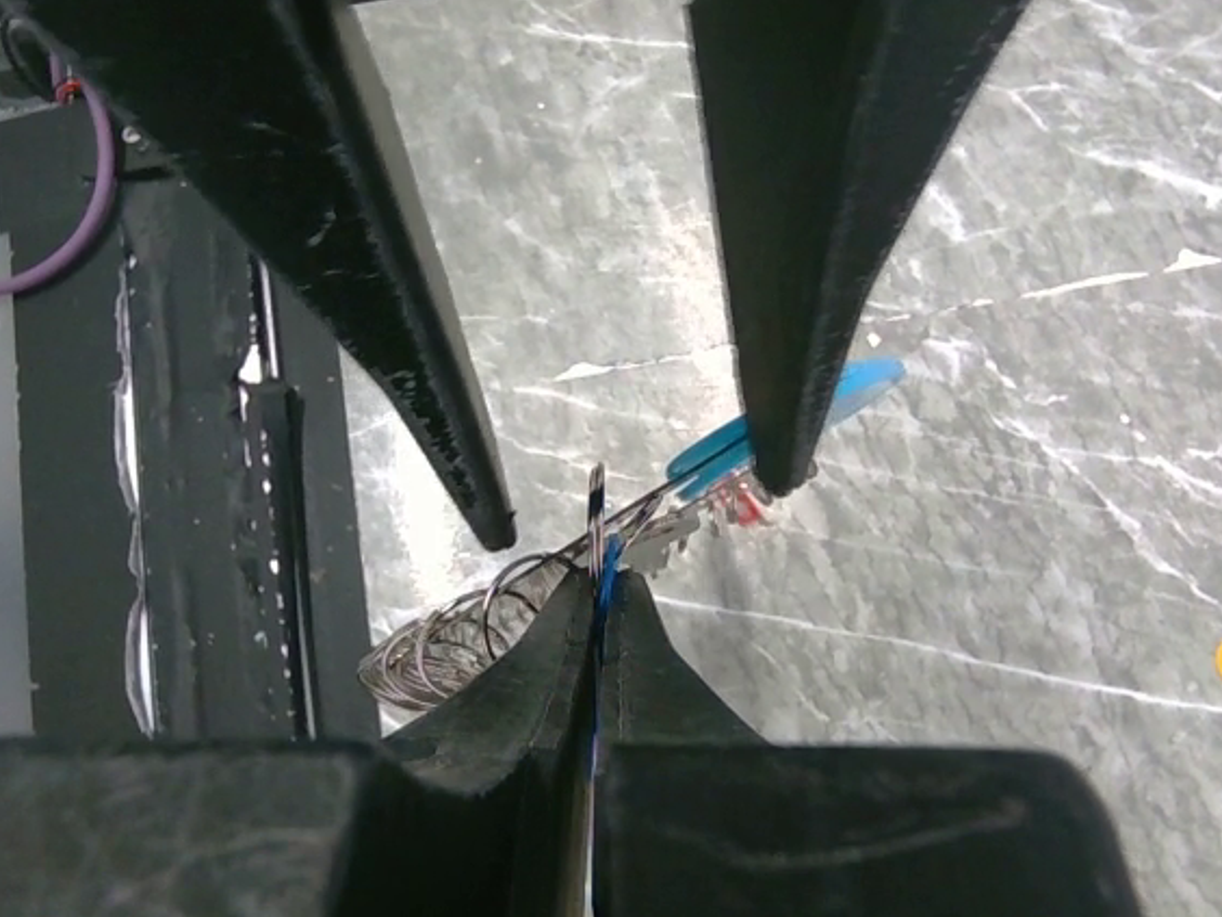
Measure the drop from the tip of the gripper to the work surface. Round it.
9 inches
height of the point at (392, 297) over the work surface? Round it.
12 inches
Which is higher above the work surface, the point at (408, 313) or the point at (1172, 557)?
The point at (408, 313)
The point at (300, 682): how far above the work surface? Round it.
0 inches
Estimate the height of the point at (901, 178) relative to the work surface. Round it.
12 inches
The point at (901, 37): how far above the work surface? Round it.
13 inches
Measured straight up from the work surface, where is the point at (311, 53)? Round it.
13 inches
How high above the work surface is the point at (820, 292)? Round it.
11 inches
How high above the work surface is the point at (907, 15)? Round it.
13 inches
